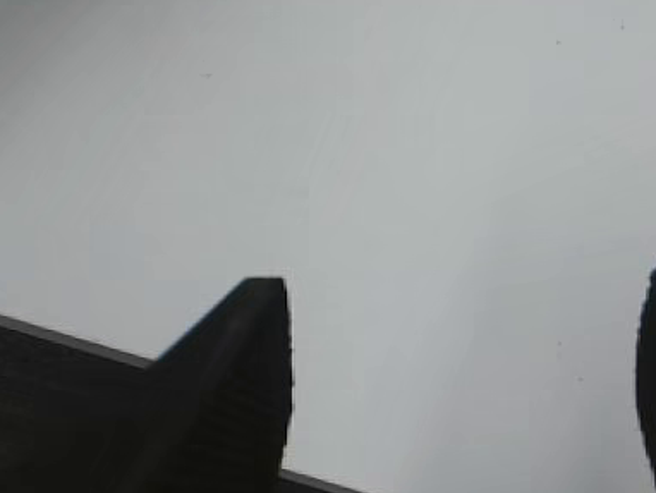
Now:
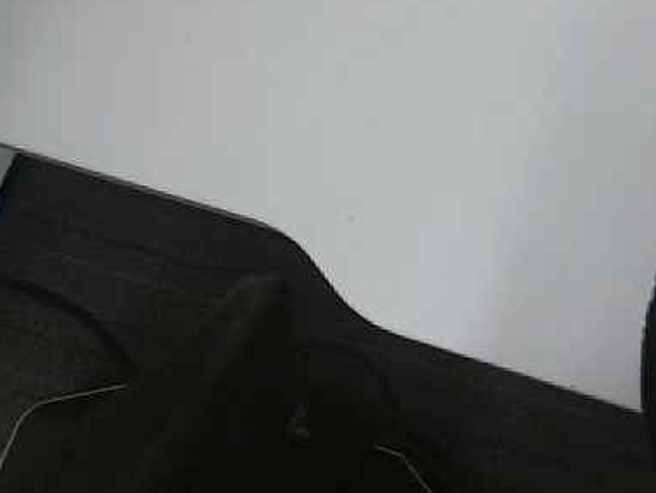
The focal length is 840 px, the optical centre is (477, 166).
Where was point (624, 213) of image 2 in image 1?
[497, 349]
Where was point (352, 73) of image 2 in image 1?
[252, 222]
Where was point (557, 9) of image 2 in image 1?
[439, 174]
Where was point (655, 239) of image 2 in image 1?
[524, 372]
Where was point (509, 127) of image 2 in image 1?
[395, 272]
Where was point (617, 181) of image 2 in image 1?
[491, 320]
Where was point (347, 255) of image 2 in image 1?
hidden
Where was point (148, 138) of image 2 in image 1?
[43, 277]
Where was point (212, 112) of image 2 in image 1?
[111, 254]
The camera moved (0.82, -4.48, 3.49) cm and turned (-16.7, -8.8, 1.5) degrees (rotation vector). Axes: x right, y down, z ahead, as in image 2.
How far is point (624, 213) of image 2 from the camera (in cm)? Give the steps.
Same point in image 1: (497, 349)
Lens distortion: small
Without the rotation = (497, 349) rotated by (16.7, 8.8, -1.5) degrees = (628, 99)
Shift in y = 99 − 213 = -114 px
Pixels from centre = 99 − 166 = -67 px
Depth = (focal length × move down − pixels from centre × move ahead) / shift = (840 × (-4.48) − (-67) × 3.49) / (-114) = (-3763.2 − (-233.83)) / (-114) = -3529.37 / (-114) = 31.0 cm
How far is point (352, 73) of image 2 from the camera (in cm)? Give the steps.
Same point in image 1: (252, 222)
Lens distortion: small
Without the rotation = (252, 222) rotated by (16.7, 8.8, -1.5) degrees = (382, -20)
Shift in y = -20 − 73 = -93 px
Pixels from centre = -20 − 166 = -186 px
Depth = (focal length × move down − pixels from centre × move ahead) / shift = (840 × (-4.48) − (-186) × 3.49) / (-93) = (-3763.2 − (-649.14)) / (-93) = -3114.06 / (-93) = 33.5 cm
